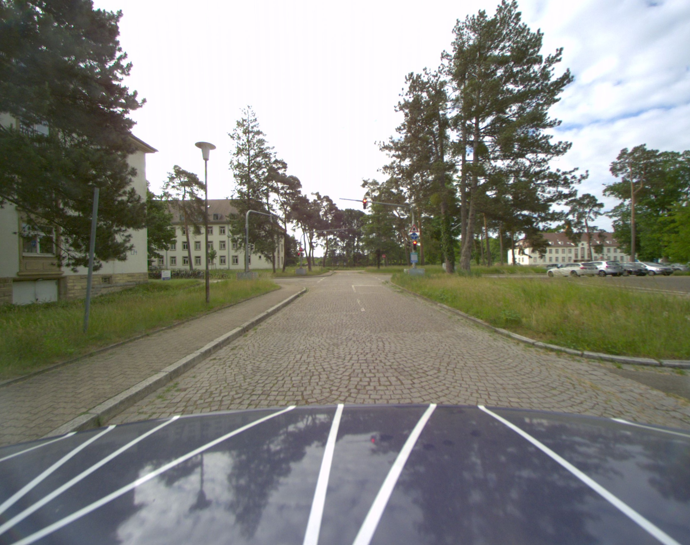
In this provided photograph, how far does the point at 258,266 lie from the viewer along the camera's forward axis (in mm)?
63781

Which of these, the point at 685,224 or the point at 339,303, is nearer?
the point at 339,303

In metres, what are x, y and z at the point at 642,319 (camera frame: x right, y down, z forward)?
(6.12, 0.96, 5.74)

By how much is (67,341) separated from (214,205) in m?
72.6

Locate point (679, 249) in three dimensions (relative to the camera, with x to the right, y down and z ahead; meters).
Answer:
(31.98, -2.25, 26.62)

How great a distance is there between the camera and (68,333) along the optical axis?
4.86 meters

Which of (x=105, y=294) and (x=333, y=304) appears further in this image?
(x=105, y=294)

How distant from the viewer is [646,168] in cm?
4991

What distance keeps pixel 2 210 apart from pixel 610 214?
108 metres

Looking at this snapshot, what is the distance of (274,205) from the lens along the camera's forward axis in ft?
124

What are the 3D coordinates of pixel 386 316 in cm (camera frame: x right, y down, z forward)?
(130, 136, 862)

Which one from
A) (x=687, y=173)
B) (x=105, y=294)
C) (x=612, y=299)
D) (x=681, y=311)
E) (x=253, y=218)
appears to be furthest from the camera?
(x=687, y=173)

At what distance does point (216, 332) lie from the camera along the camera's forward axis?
669cm

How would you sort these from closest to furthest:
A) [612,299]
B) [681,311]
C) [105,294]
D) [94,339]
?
[94,339] < [681,311] < [612,299] < [105,294]

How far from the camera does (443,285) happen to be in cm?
1157

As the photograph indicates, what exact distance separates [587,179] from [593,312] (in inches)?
698

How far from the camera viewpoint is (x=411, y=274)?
71.8ft

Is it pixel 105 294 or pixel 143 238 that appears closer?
pixel 105 294

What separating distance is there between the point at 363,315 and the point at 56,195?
11376 mm

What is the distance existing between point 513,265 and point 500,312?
3745 centimetres

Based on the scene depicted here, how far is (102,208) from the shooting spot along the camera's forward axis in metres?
10.0

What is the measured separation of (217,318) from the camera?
828 cm

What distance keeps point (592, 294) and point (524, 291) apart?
5.79 feet
